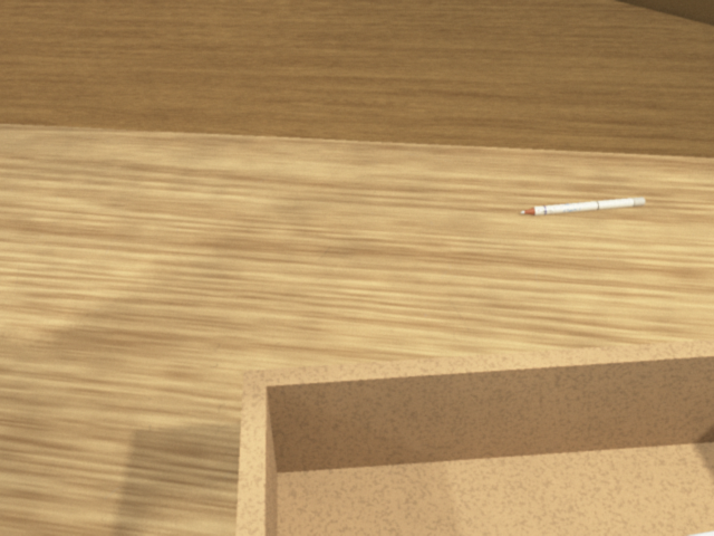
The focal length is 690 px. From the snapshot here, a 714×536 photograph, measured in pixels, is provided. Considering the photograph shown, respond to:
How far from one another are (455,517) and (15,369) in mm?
308

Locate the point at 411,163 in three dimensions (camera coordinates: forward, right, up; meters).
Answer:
(0.685, 0.053, 0.104)

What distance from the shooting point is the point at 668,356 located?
1.195 feet

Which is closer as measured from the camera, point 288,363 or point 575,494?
point 575,494

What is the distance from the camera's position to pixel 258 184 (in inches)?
25.77

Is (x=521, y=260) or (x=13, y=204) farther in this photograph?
(x=13, y=204)

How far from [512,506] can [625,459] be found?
7.6 centimetres

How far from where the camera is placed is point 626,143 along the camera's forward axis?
2567 mm

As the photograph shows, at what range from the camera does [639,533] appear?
363 mm

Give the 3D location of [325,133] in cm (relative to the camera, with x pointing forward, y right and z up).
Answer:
(266.2, -12.5, 52.2)

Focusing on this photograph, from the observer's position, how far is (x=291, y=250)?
0.569 m

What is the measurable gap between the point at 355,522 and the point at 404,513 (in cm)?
2.7

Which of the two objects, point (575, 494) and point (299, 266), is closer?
point (575, 494)

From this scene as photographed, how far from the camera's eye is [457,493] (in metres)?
0.382

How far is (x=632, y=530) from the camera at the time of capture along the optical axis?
1.196 ft

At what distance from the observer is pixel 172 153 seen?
707mm

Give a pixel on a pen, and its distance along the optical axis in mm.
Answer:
[586, 207], 608 mm

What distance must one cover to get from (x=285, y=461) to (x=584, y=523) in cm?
16.3
